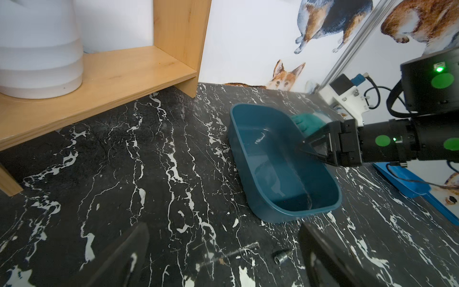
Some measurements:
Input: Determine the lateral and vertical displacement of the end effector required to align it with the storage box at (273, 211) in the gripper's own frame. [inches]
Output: Right by 2.7 inches, down by 3.8 inches.
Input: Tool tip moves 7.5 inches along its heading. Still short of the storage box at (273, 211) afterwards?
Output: No.
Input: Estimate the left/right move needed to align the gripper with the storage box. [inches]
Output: Right by 2.7 inches.
